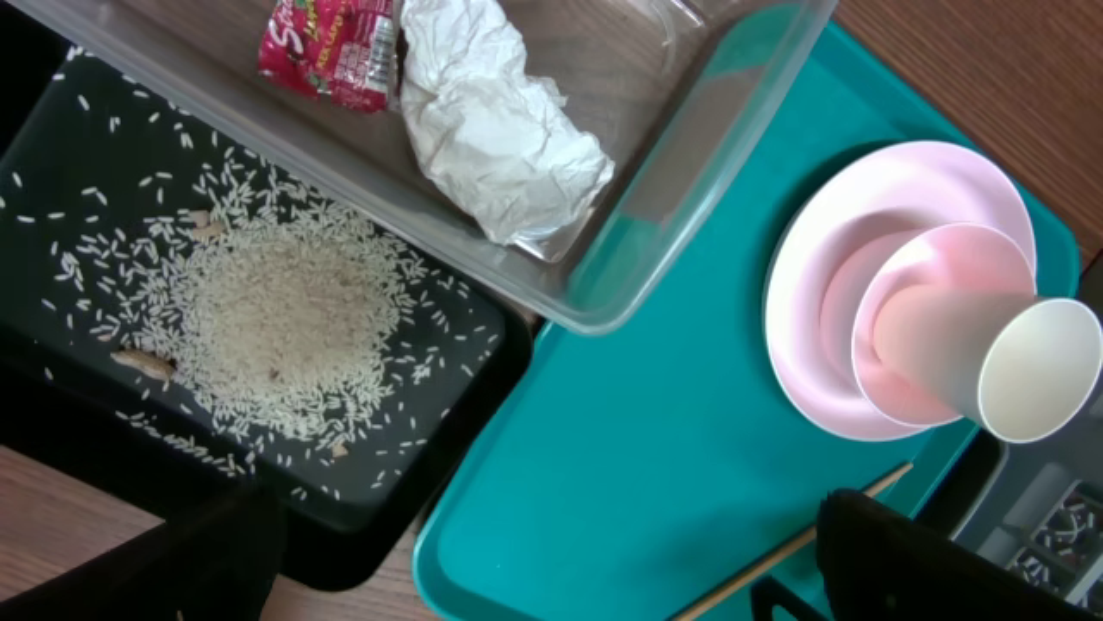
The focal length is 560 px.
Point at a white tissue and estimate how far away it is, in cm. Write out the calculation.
Location: (523, 169)
Endpoints: (419, 161), (534, 78)
Size in the image = sqrt((534 - 419)**2 + (161 - 78)**2) = 142 px
Actual size ~ 6.5 cm
Distance from the camera = focal length * actual size / size in the image = 560 * 6.5 / 142 = 25.6 cm
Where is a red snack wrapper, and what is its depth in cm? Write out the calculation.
Location: (328, 45)
Endpoints: (261, 56), (393, 56)
Size in the image = 393 - 261 = 132 px
Actual size ~ 5.8 cm
Distance from the camera = focal length * actual size / size in the image = 560 * 5.8 / 132 = 24.6 cm
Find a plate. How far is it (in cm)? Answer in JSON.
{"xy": [924, 183], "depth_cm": 32.9}
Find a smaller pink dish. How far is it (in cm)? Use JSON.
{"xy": [959, 256], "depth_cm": 33.2}
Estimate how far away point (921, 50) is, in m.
0.33
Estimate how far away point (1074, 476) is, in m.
0.34
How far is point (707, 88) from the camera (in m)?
0.28
